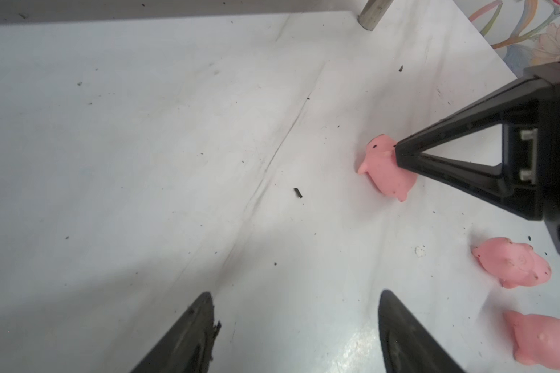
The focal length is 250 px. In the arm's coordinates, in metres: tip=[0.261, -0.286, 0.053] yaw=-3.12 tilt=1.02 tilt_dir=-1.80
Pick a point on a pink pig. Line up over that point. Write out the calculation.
Pink pig: at (394, 181)
Spot straight below the gripper: (262, 309)
Offset right in the image ≈ 0.093 m
Offset up in the image ≈ 0.079 m
Image right, in the arm's axes = (cos(yaw), sin(yaw)) = (cos(-3.12), sin(-3.12)) = (-1.000, -0.022)
Image up, in the arm's axes = (-sin(yaw), cos(yaw)) = (0.022, -1.000)
Move = offset right * image right + offset up * image up = 0.093 * (-1.000, -0.022) + 0.079 * (0.022, -1.000) = (-0.091, -0.081) m
Goal = tip + move = (0.261, -0.286) + (-0.091, -0.081) = (0.170, -0.367) m
Distance to move = sqrt((-0.091)^2 + (-0.081)^2) = 0.122 m
Lined up before moving (within 0.02 m)? 0.122 >= 0.02, so no
